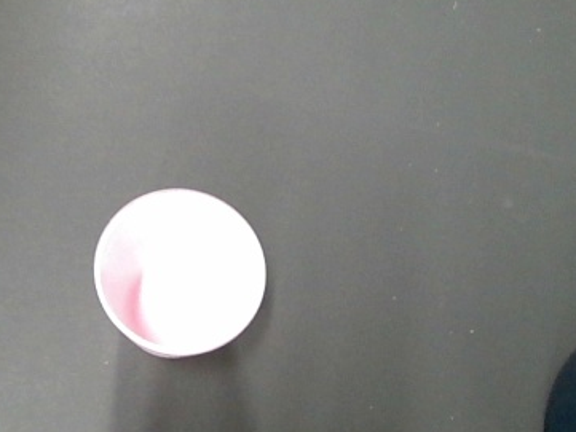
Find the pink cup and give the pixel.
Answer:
(182, 273)

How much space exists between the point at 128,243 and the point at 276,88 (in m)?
0.169

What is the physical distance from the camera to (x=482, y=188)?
0.423 m

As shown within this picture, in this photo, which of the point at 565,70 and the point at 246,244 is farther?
the point at 565,70

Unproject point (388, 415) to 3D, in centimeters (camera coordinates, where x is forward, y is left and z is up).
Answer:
(35.2, -5.6, -11.3)

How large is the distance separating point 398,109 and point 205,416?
23.8 cm

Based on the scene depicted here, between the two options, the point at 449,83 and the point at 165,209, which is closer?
the point at 165,209

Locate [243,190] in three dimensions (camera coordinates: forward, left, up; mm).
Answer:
(382, 28, 15)

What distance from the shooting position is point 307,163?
0.399 m

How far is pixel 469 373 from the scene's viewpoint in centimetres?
37.4

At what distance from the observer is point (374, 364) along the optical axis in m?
0.361

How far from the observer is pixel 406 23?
45.9cm

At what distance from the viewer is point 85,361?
1.058ft

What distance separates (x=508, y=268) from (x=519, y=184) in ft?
0.202

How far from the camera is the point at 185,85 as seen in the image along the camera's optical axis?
39.9 centimetres

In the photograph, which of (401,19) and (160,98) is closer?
(160,98)

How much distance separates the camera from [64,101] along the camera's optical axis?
0.374m
